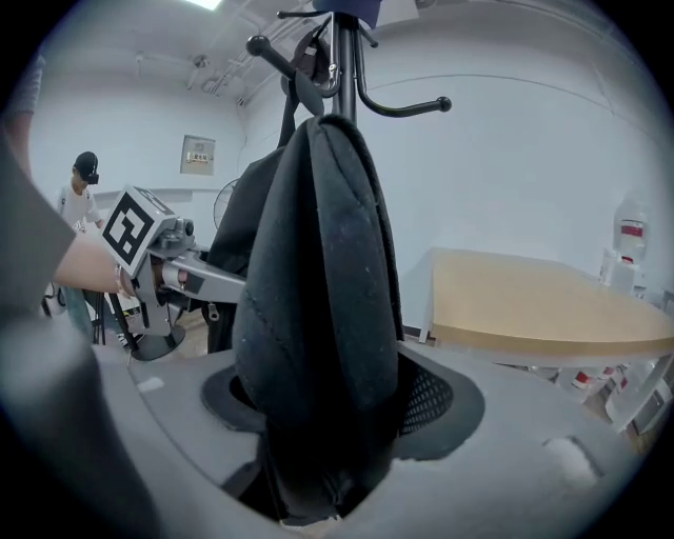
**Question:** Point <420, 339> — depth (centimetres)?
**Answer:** Roughly 112.6cm from the viewpoint.

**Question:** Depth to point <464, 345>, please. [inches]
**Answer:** About 7.1in.

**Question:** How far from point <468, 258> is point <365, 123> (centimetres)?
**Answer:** Looks like 125.5cm.

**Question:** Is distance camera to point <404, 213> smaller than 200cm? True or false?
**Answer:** true

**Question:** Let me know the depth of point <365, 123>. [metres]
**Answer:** About 1.042m from the camera.

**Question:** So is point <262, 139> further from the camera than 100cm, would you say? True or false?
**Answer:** true

